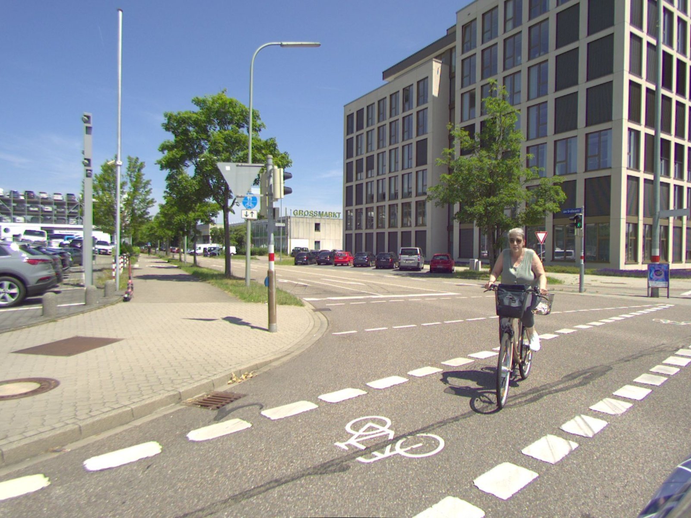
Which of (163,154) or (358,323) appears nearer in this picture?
(358,323)

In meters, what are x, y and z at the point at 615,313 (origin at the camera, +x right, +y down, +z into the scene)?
(6.83, 1.33, 10.86)

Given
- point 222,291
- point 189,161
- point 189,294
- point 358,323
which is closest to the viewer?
point 358,323

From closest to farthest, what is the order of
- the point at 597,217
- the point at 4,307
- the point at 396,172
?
the point at 4,307 → the point at 597,217 → the point at 396,172

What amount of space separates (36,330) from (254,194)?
431cm

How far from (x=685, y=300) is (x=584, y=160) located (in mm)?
23290

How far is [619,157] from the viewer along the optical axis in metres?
32.2

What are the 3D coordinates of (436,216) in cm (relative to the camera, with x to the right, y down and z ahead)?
(1059, -473, 4990)

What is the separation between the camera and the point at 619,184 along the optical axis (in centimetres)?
3222

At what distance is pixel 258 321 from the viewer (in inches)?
363

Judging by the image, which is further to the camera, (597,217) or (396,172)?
(396,172)

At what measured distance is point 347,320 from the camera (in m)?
9.60

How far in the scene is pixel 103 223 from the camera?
2477 cm

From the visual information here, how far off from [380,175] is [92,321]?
52.1m

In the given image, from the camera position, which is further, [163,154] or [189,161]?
[189,161]

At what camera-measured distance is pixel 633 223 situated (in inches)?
1308

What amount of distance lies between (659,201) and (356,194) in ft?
123

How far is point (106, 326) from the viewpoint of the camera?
792cm

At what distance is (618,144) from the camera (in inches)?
1267

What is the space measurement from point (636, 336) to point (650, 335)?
0.34 metres

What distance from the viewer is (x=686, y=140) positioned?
37223 millimetres

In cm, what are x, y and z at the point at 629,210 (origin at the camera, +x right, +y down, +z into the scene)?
(2175, -353, 3267)

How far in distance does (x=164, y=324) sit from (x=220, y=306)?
8.56 feet
